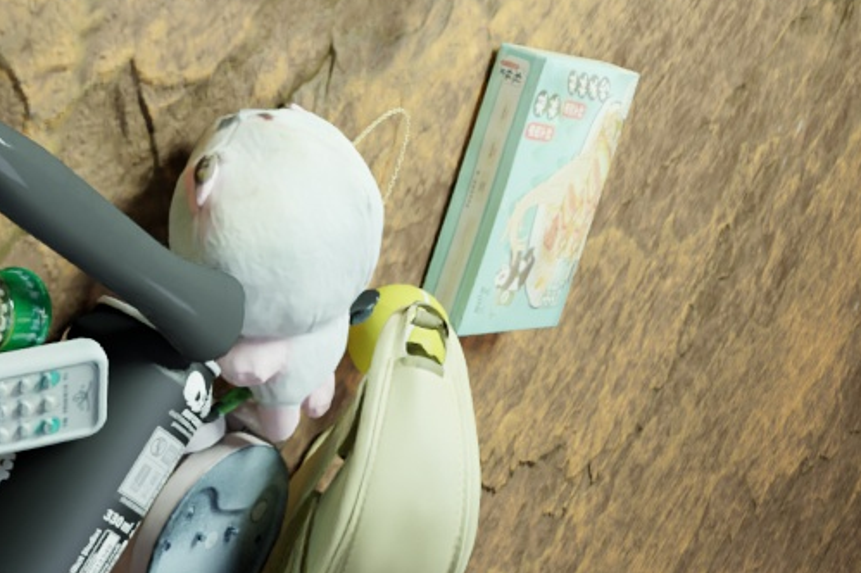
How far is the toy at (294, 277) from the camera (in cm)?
81.7
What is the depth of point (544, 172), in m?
1.064
